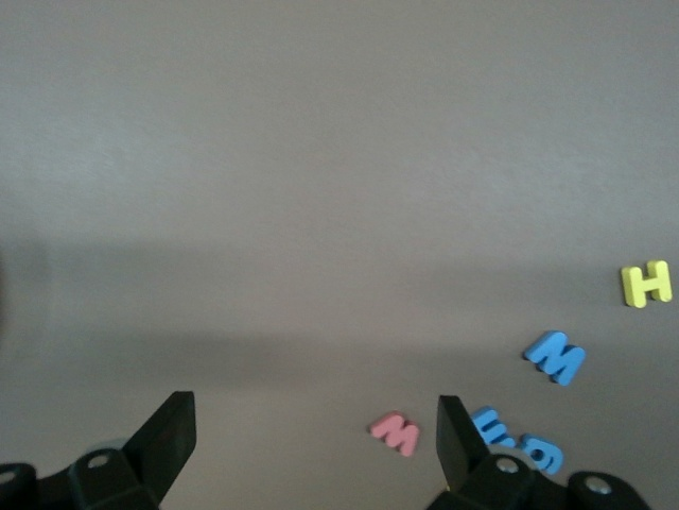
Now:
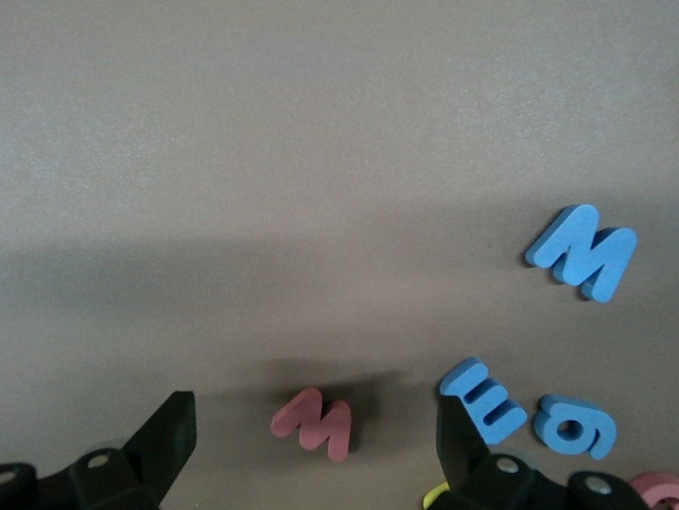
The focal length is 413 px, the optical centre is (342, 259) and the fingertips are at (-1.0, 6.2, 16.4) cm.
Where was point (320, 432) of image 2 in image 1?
[399, 438]
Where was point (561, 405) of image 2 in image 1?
[534, 440]
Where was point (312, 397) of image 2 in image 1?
[398, 417]
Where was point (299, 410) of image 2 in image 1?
[389, 423]
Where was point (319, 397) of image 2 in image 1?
[402, 418]
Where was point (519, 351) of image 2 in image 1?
[514, 406]
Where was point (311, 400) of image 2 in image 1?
[398, 418]
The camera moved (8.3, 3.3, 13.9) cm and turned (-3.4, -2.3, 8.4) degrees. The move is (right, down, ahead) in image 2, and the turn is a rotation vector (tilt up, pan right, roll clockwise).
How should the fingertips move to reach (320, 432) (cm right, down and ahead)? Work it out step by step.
In image 1: (399, 438)
Lens distortion: small
With the camera's turn undone = (399, 438) rotated by (3.4, 2.3, -8.4) degrees = (438, 400)
Disparity in x = 438 - 320 = 118 px
Pixels from centre = 438 - 342 = 96 px
Depth = (focal length * move right - pixels from centre * move ahead) / disparity = (413 * 8.3 - 96 * 13.9) / 118 = (3427.9 - 1334.4) / 118 = 2093.5 / 118 = 17.7 cm
Right of the camera = (x - centre x) * depth / focal length = (320 - 342) * 17.7 / 413 = -0.9 cm
Down from the camera = (y - centre y) * depth / focal length = (432 - 259) * 17.7 / 413 = 7.4 cm
From the fingertips = (right, down, depth) - fingertips = (-0.9, 7.4, 17.7) - (-1.0, 6.2, 16.4) = (0.1, 1.2, 1.3) cm
Between the fingers? maybe
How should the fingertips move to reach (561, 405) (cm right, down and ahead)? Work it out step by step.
In image 1: (534, 440)
Lens distortion: small
With the camera's turn undone = (534, 440) rotated by (3.4, 2.3, -8.4) degrees = (573, 384)
Disparity in y = 384 - 405 = -21 px
Pixels from centre = 384 - 259 = 125 px
Depth = (focal length * move down - pixels from centre * move ahead) / disparity = (413 * 3.3 - 125 * 13.9) / (-21) = (1362.9 - 1737.5) / (-21) = -374.6 / (-21) = 17.8 cm
Right of the camera = (x - centre x) * depth / focal length = (561 - 342) * 17.8 / 413 = 9.4 cm
Down from the camera = (y - centre y) * depth / focal length = (405 - 259) * 17.8 / 413 = 6.3 cm
From the fingertips = (right, down, depth) - fingertips = (9.4, 6.3, 17.8) - (-1.0, 6.2, 16.4) = (10.4, 0.1, 1.4) cm
Between the fingers? no
